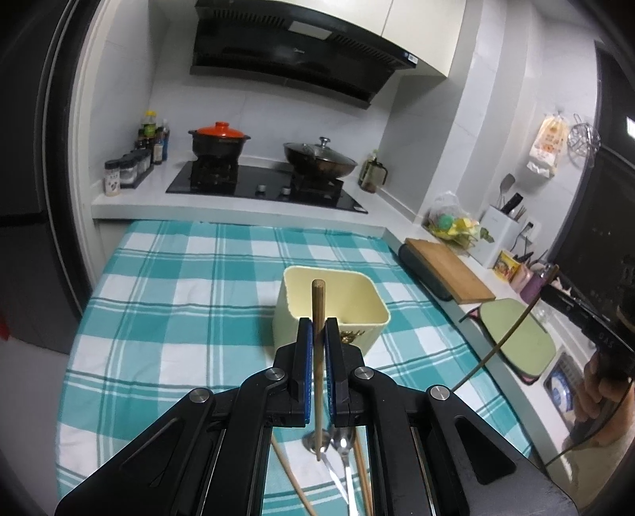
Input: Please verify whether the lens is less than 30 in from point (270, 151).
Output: No.
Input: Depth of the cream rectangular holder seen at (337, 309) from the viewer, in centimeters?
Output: Approximately 48.5 cm.
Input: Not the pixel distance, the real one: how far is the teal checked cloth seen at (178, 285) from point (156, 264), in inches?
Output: Approximately 3.6 in.
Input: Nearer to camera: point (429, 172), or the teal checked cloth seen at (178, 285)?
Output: The teal checked cloth seen at (178, 285).
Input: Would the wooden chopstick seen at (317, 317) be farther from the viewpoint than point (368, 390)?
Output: Yes.
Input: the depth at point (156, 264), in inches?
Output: Approximately 18.6 in.
